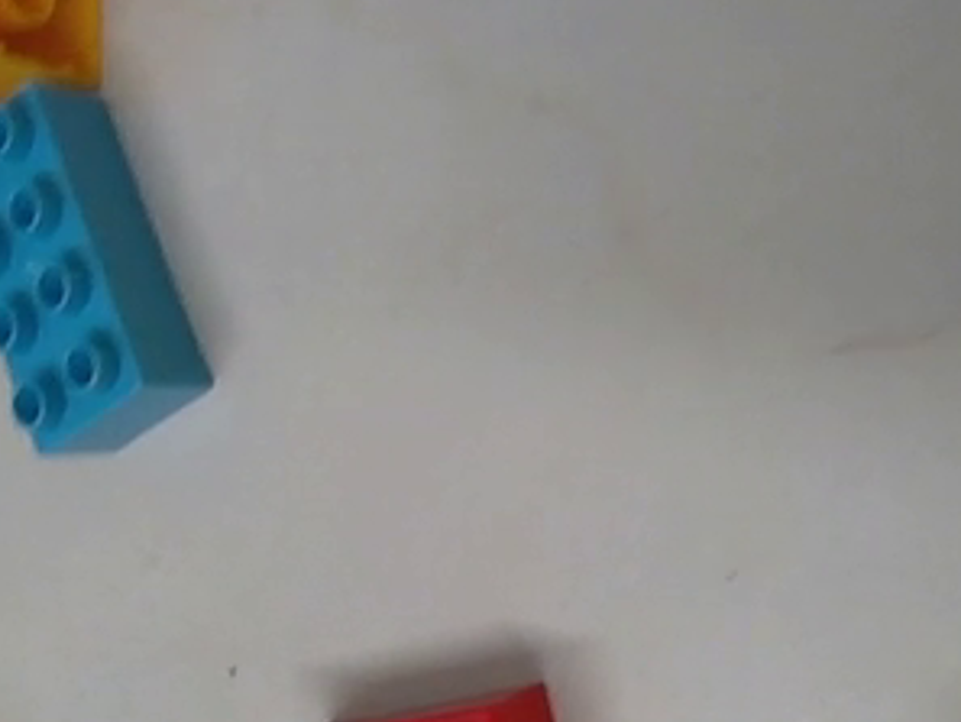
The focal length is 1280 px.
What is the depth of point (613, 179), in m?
0.199
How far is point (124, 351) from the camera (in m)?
0.229
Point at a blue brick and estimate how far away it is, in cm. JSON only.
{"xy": [92, 331], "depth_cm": 23.2}
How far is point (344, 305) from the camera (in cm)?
22.6
